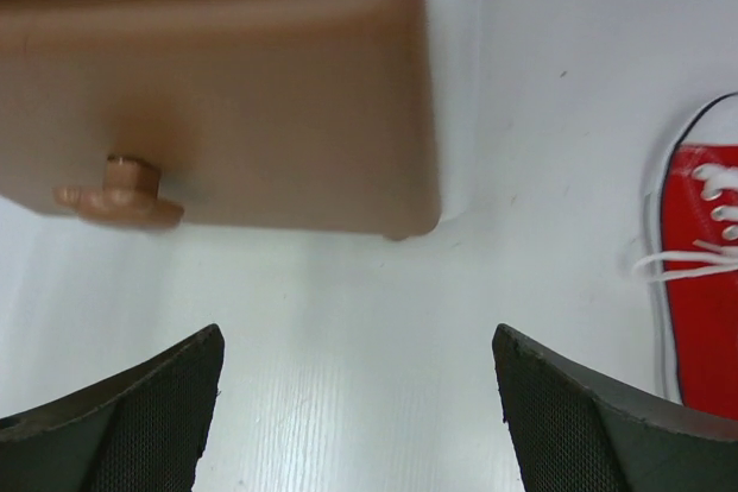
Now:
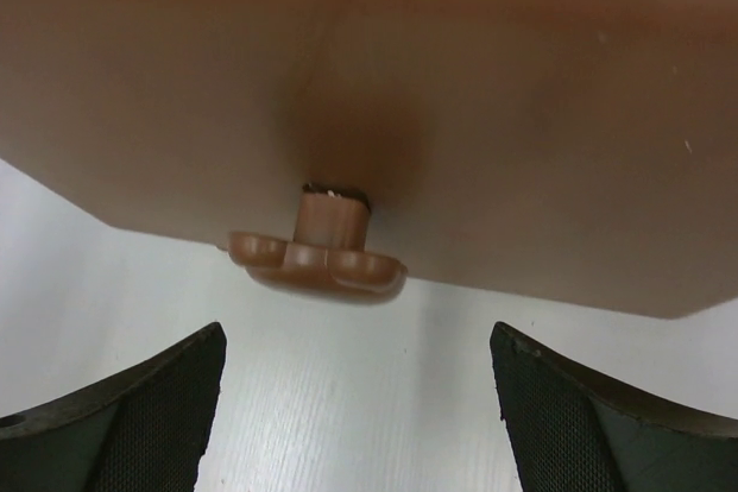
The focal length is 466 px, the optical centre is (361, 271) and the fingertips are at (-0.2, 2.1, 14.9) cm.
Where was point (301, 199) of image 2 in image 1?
[105, 165]
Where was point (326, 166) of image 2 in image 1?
[124, 144]
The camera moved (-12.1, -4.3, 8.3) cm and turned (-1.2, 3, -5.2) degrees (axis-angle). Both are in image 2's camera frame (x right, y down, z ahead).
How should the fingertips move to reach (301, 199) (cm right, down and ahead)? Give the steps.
Match in image 1: (105, 165)
Lens distortion: small
With the camera's turn undone = (105, 165) rotated by (1.2, -3, 5.2) degrees = (82, 126)
Parallax in x = 82 − 301 = -219 px
Pixels from centre = 82 − 361 = -279 px
Depth = (focal length × move right − pixels from centre × move ahead) ÷ parallax = (466 × (-12.1) − (-279) × 8.3) ÷ (-219) = (-5638.6 − (-2315.7)) ÷ (-219) = -3322.9 ÷ (-219) = 15.2 cm
Right of the camera = (x − centre x) × depth ÷ focal length = (301 − 361) × 15.2 ÷ 466 = -2.0 cm
Down from the camera = (y − centre y) × depth ÷ focal length = (199 − 271) × 15.2 ÷ 466 = -2.3 cm
Offset = (right, down, depth) − fingertips = (-2.0, -2.3, 15.2) − (-0.2, 2.1, 14.9) = (-1.8, -4.4, 0.3) cm
Between the fingers? no
